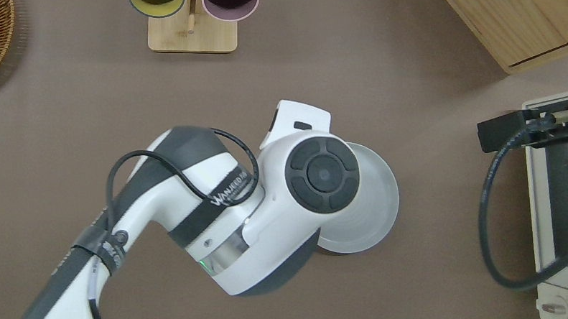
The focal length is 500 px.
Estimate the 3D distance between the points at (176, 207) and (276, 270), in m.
0.108
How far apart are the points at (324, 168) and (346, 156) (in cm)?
2.5
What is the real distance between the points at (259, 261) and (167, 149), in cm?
13.1
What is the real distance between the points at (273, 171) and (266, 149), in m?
0.108
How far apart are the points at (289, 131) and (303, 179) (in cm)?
15.8
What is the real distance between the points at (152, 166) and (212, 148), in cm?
6.0
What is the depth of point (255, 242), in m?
0.450
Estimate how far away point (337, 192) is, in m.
0.430
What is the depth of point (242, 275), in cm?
45.3
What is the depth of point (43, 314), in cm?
38.0
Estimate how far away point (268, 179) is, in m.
0.464
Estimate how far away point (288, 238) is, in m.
0.443
